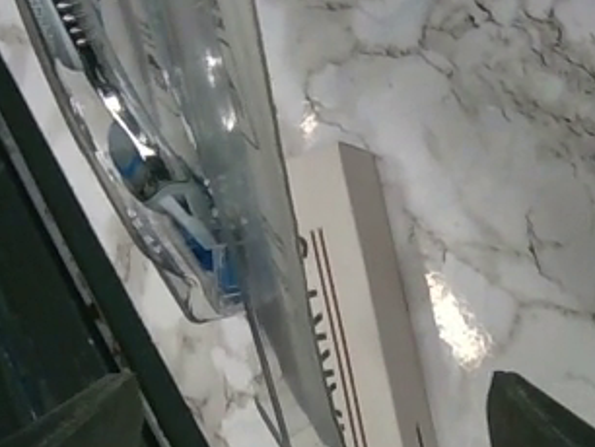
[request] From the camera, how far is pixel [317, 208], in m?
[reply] 0.327 meters
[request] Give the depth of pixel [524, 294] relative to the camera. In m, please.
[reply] 0.310 meters
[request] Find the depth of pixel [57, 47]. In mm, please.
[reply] 133 millimeters
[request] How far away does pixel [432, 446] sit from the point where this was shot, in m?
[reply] 0.319 meters
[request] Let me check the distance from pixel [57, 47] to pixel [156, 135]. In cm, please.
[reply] 2.2 centimeters
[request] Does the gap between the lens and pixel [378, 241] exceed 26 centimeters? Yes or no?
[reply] yes
